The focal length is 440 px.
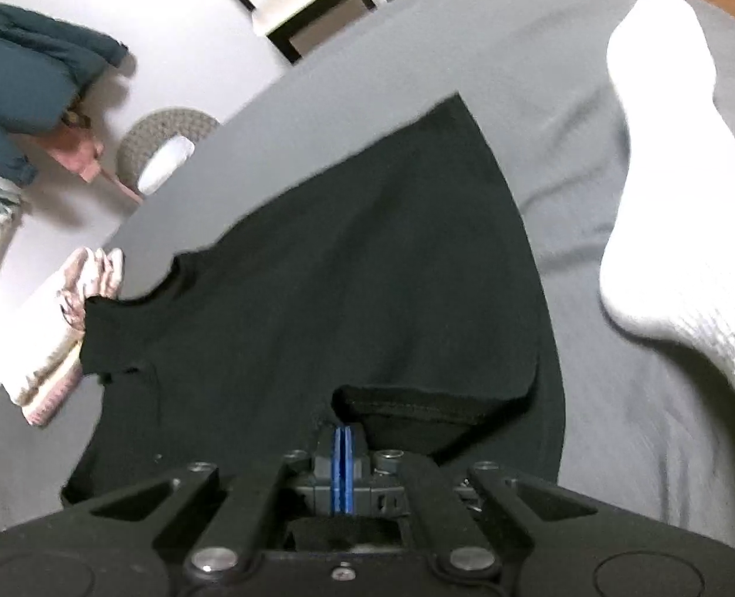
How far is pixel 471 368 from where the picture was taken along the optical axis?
0.757 feet

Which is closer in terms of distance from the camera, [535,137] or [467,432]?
[467,432]

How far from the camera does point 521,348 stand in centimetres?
22.4

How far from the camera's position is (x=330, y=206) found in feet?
1.166

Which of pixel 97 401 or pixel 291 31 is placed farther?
pixel 291 31

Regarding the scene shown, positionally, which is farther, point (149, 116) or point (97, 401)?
point (149, 116)

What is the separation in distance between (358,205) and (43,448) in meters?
0.621

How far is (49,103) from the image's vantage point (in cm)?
97.4

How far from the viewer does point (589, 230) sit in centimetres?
23.7

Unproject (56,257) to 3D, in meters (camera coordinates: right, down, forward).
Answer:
(-1.059, -0.162, 1.227)

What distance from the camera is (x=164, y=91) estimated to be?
1.429 meters

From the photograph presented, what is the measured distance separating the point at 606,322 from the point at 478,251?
0.091 metres

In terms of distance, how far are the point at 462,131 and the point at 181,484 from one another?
1.044ft

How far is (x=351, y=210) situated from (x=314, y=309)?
0.085 metres

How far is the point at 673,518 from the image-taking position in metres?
0.148

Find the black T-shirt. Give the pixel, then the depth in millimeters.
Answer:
[336, 288], 308 millimeters

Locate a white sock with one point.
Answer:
(676, 216)

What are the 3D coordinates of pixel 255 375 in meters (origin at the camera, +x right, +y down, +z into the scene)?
(-0.081, 0.056, 0.309)

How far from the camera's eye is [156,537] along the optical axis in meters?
0.056
